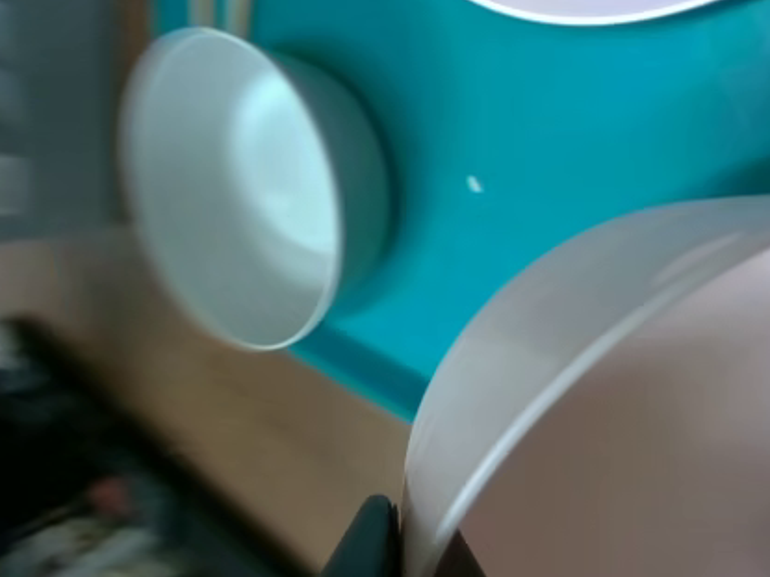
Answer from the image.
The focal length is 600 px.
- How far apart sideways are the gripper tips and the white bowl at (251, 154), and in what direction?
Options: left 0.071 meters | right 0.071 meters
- left 0.071 meters
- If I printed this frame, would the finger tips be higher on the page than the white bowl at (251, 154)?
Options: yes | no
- no
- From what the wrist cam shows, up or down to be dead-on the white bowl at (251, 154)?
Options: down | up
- up
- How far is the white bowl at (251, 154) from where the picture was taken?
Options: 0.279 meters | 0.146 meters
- 0.279 meters
